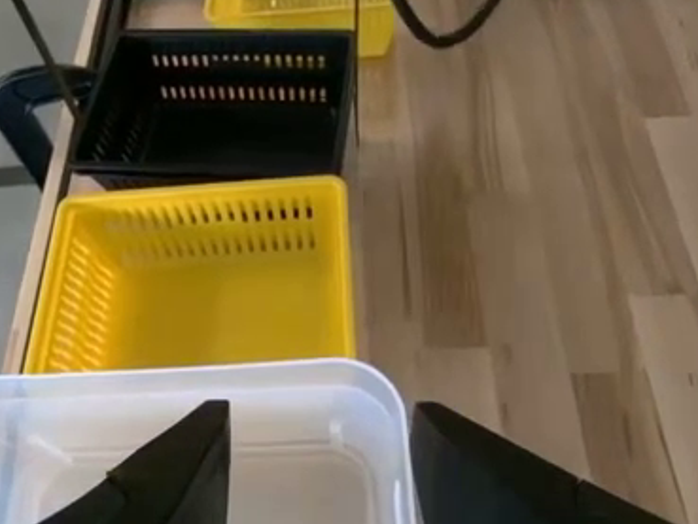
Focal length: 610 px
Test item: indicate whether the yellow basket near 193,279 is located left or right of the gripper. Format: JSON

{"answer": "left"}

